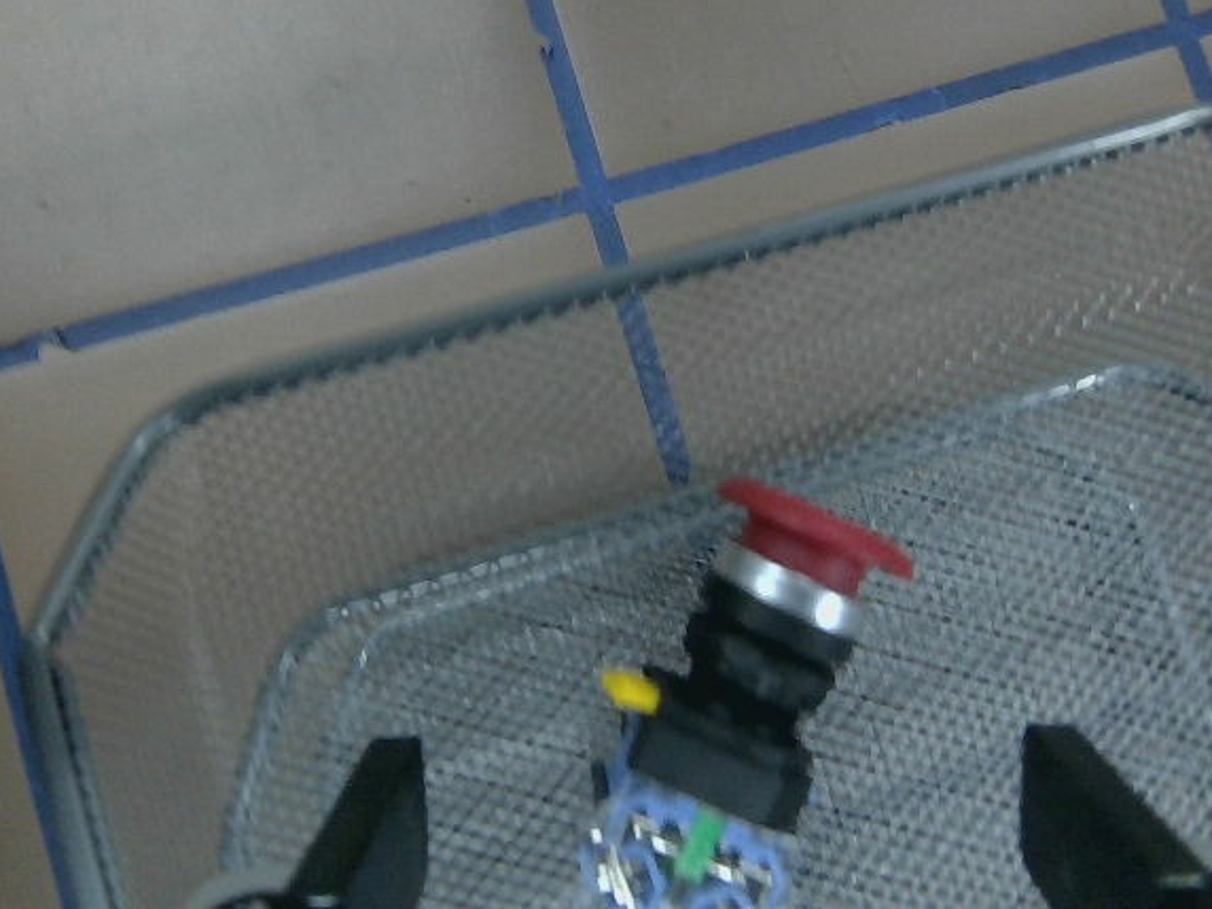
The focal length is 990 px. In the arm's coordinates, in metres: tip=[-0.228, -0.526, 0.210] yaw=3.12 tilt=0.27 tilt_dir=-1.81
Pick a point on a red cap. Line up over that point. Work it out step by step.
Red cap: at (793, 532)
Going straight down, the gripper lands at: (652, 648)
Error right in the image ≈ 0.039 m
Error up in the image ≈ 0.038 m
Image right, in the arm's axes = (cos(yaw), sin(yaw)) = (cos(3.12), sin(3.12)) = (-1.000, 0.022)
Image up, in the arm's axes = (-sin(yaw), cos(yaw)) = (-0.022, -1.000)
Move = error right × image right + error up × image up = 0.039 × (-1.000, 0.022) + 0.038 × (-0.022, -1.000) = (-0.040, -0.037) m
Target = tip + move = (-0.228, -0.526) + (-0.040, -0.037) = (-0.268, -0.563) m
Length of the move = √((-0.040)² + (-0.037)²) = 0.054 m
Lined up before moving (within 0.02 m)? 0.054 ≥ 0.02, so no
